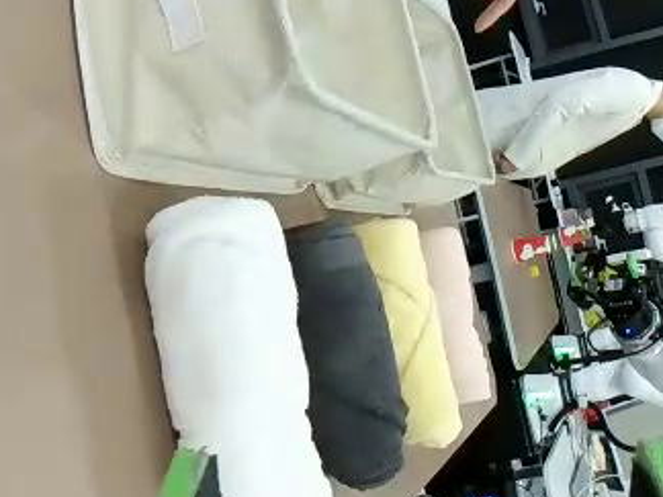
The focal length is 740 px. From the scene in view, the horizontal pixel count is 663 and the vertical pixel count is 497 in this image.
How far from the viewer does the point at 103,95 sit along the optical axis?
1.364 feet

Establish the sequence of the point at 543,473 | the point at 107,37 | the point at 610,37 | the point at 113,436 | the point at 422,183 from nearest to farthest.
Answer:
the point at 113,436 < the point at 107,37 < the point at 422,183 < the point at 543,473 < the point at 610,37

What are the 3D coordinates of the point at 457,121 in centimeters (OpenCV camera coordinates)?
(15.8, -16.2, 92.3)

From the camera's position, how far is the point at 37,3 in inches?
15.33

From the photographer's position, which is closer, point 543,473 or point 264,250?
point 264,250

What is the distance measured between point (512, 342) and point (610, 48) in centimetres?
234.4

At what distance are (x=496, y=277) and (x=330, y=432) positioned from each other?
1697 millimetres

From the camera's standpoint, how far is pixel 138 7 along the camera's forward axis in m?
0.40

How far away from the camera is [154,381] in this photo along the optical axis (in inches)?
16.48

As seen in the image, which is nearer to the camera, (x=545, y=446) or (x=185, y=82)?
(x=185, y=82)

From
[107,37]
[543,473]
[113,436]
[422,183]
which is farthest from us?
[543,473]

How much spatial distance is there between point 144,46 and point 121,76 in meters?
0.02

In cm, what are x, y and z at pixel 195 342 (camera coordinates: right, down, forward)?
(-7.4, 5.1, 39.7)

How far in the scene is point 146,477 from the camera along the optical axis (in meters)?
0.39

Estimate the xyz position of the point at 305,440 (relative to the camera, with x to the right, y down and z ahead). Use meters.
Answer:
(-0.016, 0.111, 0.421)

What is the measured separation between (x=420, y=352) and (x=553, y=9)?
3650 mm

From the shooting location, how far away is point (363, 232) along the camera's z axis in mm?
702

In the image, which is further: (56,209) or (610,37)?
(610,37)

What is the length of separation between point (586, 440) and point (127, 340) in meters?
2.57

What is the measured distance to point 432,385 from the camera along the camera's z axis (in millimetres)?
684

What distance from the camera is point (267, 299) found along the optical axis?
0.41 meters

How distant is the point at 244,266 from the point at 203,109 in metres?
0.09

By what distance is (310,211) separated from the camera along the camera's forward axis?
679mm
